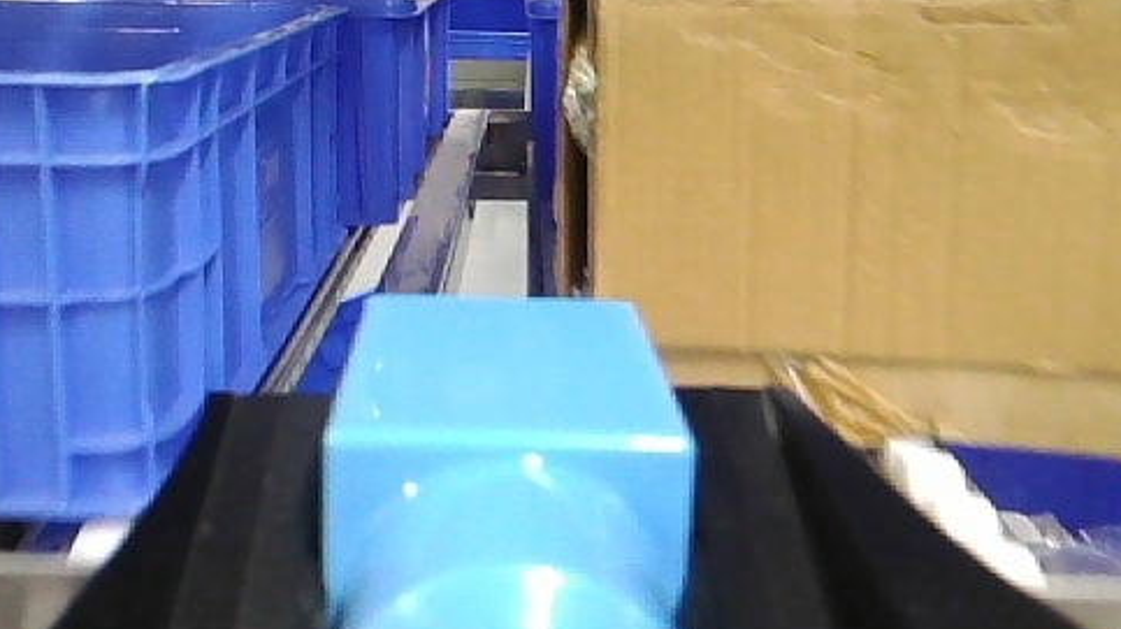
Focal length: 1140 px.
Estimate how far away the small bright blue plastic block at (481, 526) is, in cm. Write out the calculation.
Real size: about 2.9 cm
Edges: (326, 526), (690, 526)
Size in the image = 690 - 326 = 364 px
Depth = focal length * real size / size in the image = 1140 * 2.9 / 364 = 9.1 cm
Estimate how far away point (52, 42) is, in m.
0.787
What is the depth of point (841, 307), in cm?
48.0
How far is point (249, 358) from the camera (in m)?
0.524
